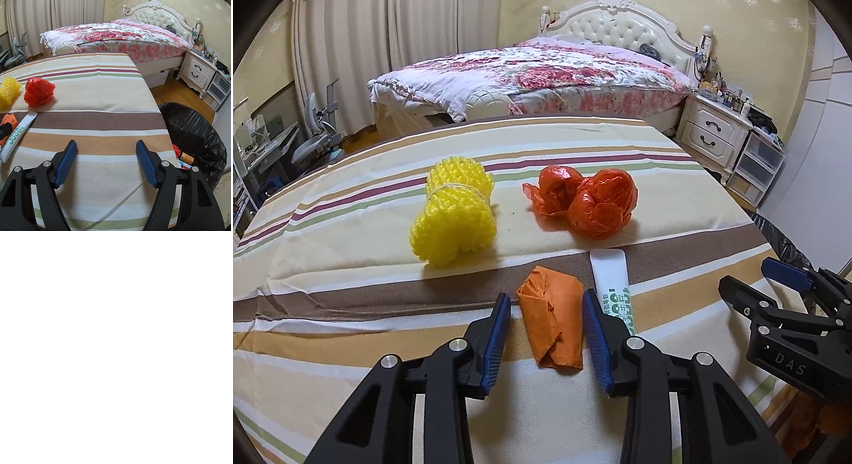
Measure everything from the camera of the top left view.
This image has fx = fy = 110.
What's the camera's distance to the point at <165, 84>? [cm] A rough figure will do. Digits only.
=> 138
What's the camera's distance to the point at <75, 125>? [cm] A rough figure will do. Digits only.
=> 13
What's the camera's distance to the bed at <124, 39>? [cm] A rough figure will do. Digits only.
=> 58
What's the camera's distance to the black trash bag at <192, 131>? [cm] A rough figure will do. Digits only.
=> 27
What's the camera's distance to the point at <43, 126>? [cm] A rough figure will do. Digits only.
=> 13
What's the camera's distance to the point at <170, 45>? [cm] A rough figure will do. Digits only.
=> 86
